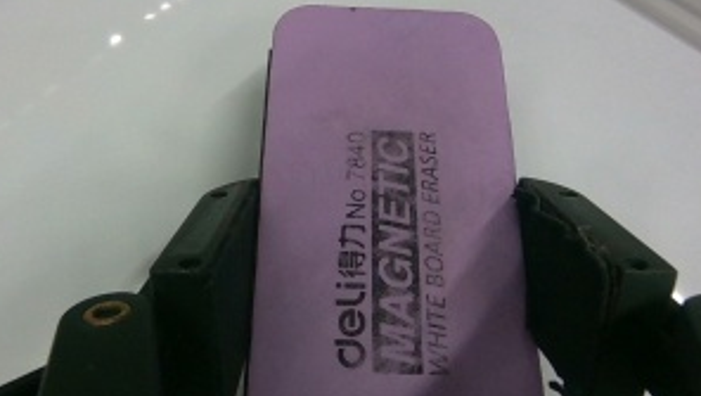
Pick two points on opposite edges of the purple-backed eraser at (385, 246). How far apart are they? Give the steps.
True span ≈ 4.4 cm
Endpoints: (259, 246), (519, 246)
Span in the image = 519 − 259 = 260 px
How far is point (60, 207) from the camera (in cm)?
12.8
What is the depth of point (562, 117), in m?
0.144
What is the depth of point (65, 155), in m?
0.134
